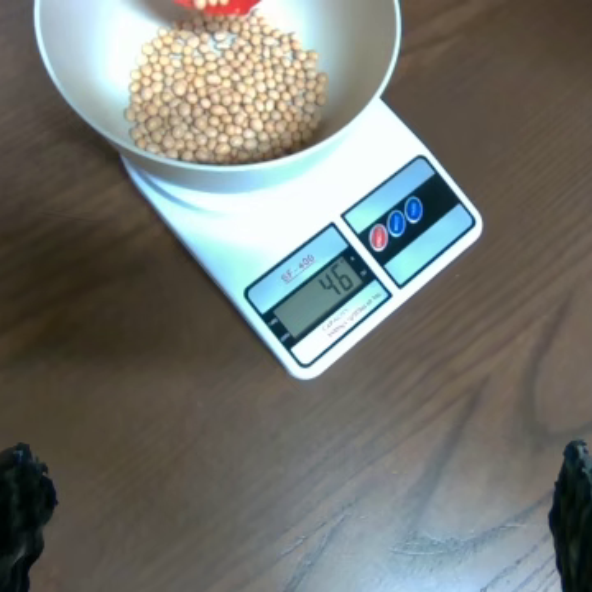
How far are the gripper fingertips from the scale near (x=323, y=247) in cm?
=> 21.9
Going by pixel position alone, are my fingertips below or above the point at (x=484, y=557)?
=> above
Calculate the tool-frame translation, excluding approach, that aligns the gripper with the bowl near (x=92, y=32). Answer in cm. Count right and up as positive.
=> [-10.8, 7.5]
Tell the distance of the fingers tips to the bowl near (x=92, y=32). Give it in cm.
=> 26.5
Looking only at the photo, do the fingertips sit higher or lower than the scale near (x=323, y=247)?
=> lower
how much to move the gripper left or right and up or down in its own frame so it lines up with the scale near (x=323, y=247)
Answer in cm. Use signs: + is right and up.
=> [1.0, -3.7]
